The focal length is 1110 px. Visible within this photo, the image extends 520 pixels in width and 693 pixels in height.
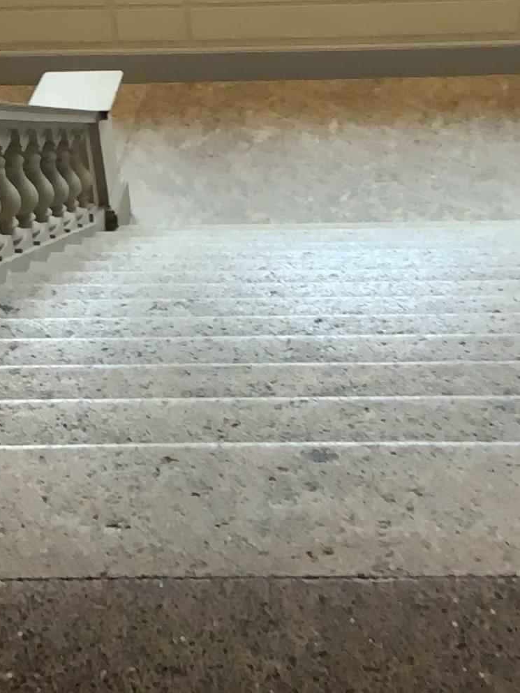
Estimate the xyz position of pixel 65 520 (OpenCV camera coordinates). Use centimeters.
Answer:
(-35, 31, 205)

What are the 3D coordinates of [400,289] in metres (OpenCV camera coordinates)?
(0.52, -0.21, 4.09)

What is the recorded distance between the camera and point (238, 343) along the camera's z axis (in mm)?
3347

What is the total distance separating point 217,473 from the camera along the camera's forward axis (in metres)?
2.25

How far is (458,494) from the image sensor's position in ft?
6.84

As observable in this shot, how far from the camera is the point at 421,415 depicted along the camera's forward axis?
2.54m

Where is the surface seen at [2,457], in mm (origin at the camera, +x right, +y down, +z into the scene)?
(-526, 226, 2312)

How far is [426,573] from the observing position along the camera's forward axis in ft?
6.25

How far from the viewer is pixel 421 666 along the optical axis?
5.75ft

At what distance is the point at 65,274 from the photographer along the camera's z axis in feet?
14.3

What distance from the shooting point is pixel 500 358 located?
302 centimetres

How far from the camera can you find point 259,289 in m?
4.11
